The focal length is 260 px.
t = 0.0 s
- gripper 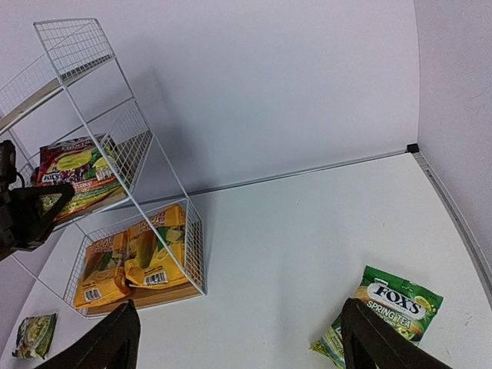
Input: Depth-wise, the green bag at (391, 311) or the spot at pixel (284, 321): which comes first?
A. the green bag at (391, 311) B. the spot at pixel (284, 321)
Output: A
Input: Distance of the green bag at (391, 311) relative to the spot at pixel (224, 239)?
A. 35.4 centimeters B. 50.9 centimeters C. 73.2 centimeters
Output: A
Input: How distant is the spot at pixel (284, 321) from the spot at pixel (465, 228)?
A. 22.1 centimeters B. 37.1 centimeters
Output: B
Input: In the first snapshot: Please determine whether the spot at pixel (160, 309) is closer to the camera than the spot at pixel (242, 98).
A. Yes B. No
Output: A
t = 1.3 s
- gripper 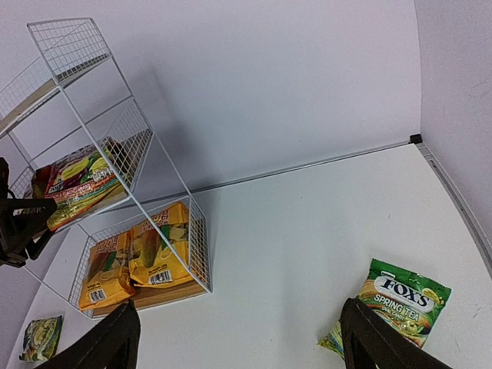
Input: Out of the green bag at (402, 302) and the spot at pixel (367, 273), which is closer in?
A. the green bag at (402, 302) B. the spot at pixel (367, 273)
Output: A
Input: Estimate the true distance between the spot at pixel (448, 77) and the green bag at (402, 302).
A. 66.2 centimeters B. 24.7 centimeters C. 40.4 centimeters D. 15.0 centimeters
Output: C
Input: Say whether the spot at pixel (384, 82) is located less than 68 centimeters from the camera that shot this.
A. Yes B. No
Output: A
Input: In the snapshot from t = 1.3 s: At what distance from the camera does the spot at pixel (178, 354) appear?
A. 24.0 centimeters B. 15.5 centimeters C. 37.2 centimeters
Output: C
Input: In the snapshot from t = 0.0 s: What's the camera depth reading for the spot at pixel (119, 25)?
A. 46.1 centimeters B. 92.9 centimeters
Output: A
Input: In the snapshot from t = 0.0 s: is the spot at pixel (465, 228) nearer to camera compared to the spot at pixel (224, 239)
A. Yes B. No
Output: A
